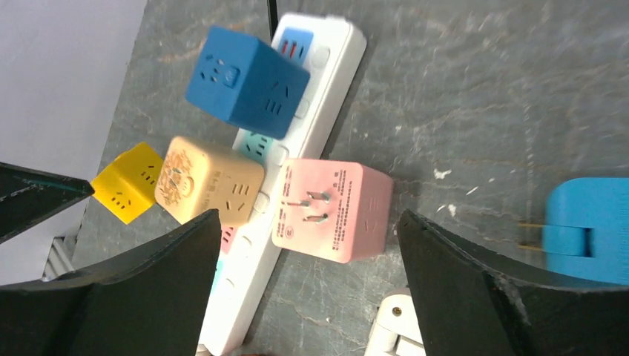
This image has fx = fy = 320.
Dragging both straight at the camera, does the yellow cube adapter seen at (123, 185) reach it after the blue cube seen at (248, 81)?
yes
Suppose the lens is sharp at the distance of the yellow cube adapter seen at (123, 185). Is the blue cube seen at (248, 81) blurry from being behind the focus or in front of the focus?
in front of the focus
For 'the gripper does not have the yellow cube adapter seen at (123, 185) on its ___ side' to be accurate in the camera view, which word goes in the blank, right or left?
right
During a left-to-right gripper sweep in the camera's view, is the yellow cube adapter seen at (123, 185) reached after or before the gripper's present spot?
before
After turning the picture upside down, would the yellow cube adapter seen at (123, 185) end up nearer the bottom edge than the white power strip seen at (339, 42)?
no
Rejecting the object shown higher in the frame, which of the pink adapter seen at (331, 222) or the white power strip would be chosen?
the pink adapter
